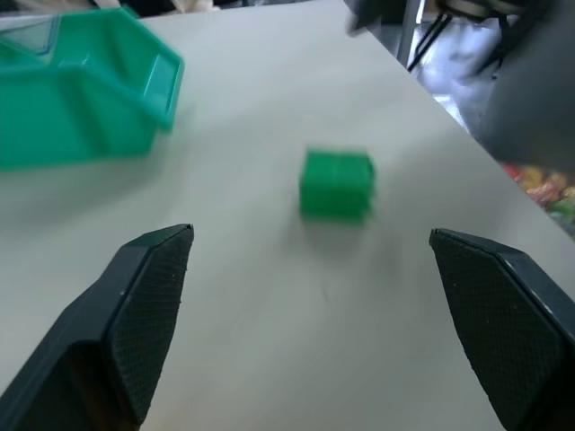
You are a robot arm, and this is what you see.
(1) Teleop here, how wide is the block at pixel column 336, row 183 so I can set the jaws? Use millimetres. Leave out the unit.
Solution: 41
